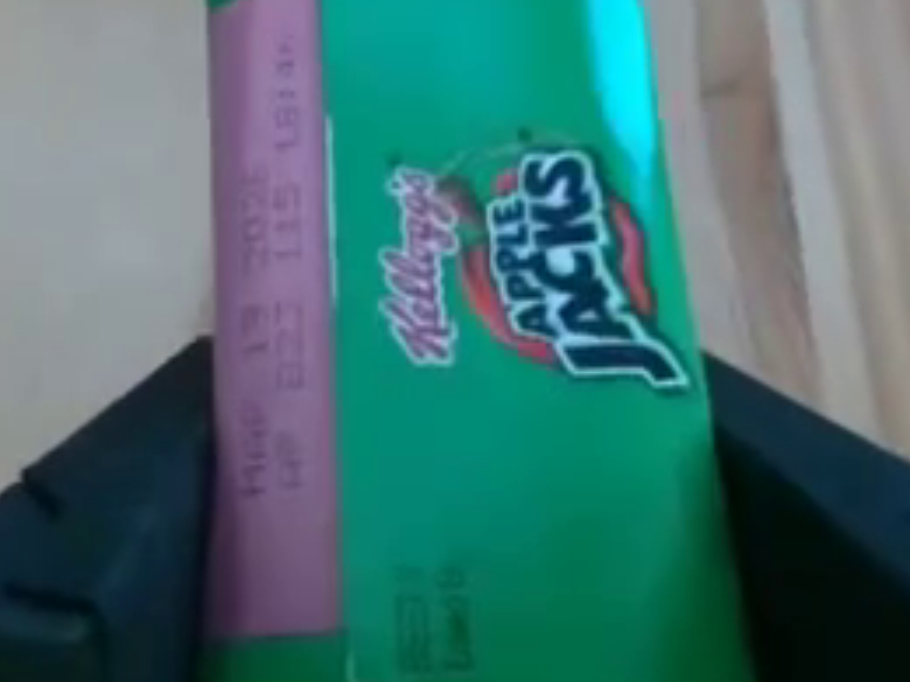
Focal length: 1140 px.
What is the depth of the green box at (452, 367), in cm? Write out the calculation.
True size ≈ 3.6 cm
Edges: (219, 375), (701, 359)
Size in pixels = √((701 - 219)² + (375 - 359)²) = 482 px
Depth = focal length · true size / size in pixels = 1140 · 3.6 / 482 = 8.5 cm
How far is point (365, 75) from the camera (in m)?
0.10
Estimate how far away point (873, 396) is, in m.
0.21
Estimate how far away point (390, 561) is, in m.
0.08
